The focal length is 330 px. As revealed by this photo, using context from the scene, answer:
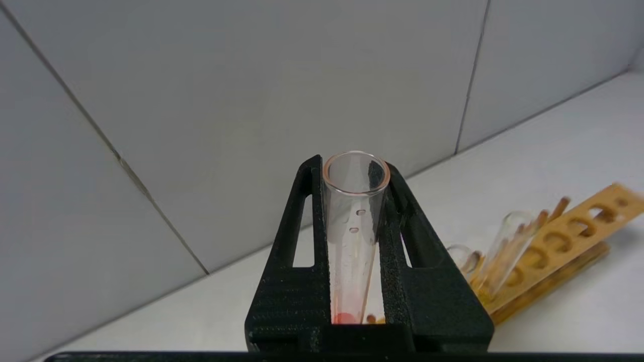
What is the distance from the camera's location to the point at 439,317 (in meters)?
0.068

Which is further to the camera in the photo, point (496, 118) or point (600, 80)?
point (600, 80)

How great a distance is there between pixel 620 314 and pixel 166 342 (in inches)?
18.52

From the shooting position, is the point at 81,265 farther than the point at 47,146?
Yes

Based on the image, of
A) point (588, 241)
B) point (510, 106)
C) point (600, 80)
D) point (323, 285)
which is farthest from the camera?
point (600, 80)

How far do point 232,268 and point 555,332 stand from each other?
35.8 cm

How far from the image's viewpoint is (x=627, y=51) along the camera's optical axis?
53.0cm

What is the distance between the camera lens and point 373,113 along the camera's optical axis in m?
0.371

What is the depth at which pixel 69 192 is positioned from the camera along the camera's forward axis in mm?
275

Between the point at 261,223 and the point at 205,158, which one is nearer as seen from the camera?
the point at 205,158

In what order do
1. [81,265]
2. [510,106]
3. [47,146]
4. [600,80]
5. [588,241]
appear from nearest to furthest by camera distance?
[47,146] → [588,241] → [81,265] → [510,106] → [600,80]

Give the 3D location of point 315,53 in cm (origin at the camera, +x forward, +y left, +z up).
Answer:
(29.6, 0.3, 11.4)

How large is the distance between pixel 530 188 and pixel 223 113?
40.5cm

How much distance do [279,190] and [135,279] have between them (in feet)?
0.635

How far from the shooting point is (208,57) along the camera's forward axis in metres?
0.259

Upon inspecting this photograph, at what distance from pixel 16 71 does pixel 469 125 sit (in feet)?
1.598

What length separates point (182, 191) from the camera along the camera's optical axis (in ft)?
1.061

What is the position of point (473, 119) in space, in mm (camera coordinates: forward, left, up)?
(460, -220, 84)

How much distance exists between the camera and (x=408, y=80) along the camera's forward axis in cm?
36.3

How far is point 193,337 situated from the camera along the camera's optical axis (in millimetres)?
361

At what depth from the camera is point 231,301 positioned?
38.5 cm

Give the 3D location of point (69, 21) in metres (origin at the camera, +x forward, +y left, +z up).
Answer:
(0.210, 0.162, 0.103)

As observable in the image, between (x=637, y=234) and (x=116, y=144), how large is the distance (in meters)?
0.550
